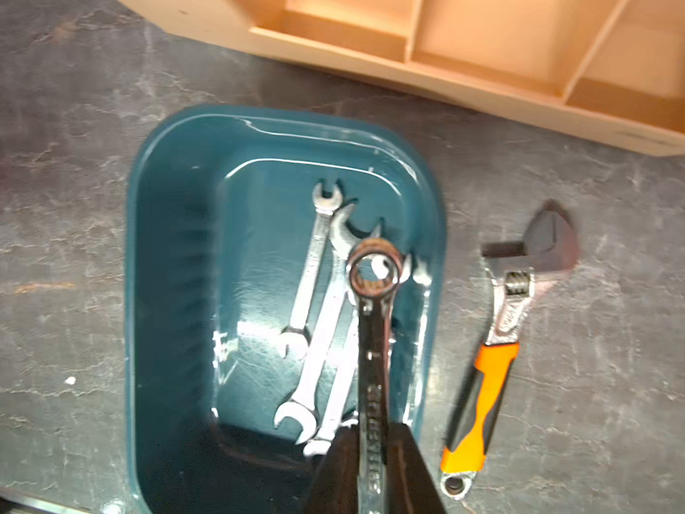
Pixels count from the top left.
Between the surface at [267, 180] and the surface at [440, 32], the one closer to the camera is the surface at [440, 32].
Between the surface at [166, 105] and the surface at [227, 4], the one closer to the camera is the surface at [227, 4].
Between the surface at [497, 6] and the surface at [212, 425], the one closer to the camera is the surface at [497, 6].
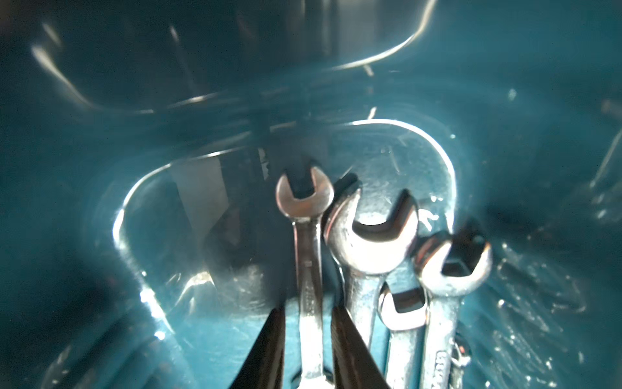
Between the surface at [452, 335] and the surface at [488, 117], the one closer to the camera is the surface at [488, 117].
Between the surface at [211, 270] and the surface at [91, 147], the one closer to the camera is the surface at [91, 147].
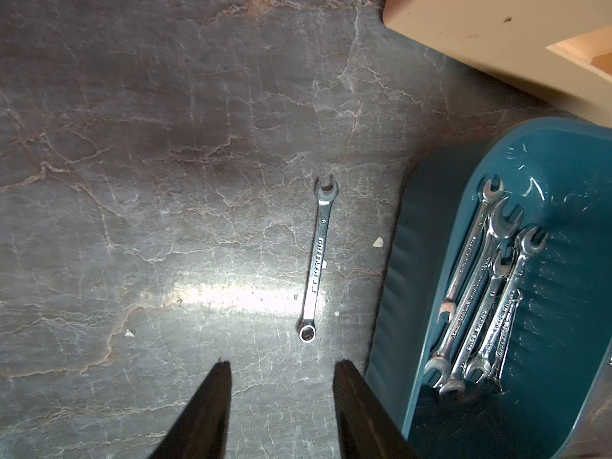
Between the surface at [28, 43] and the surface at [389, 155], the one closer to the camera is the surface at [28, 43].
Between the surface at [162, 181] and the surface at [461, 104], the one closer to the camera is the surface at [162, 181].
